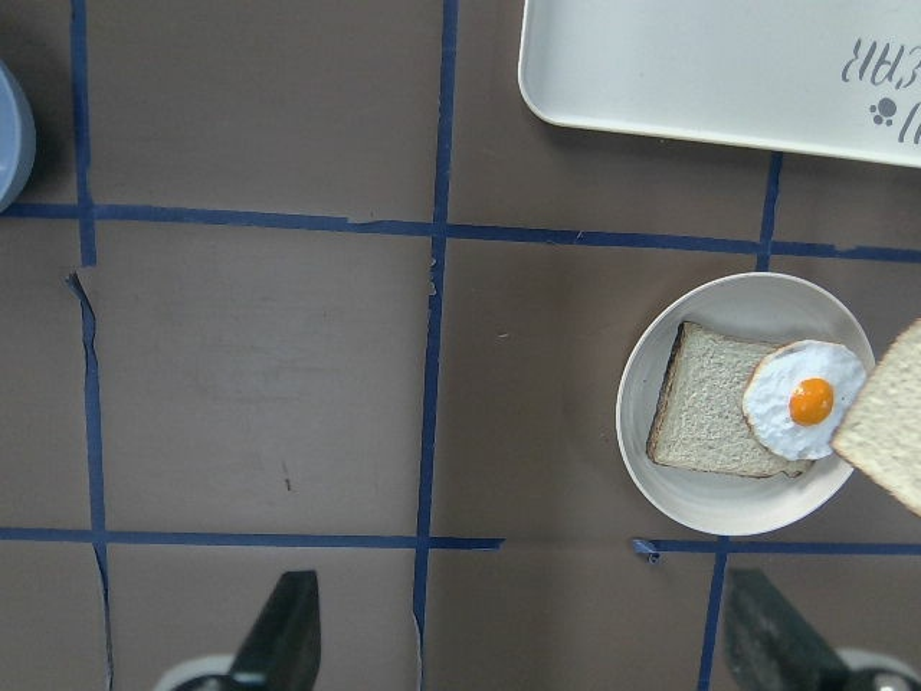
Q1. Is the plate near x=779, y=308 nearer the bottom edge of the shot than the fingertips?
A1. no

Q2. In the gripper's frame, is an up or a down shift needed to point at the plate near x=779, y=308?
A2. up

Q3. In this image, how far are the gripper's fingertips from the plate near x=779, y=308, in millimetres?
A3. 406

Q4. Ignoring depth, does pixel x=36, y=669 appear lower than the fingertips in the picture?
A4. yes

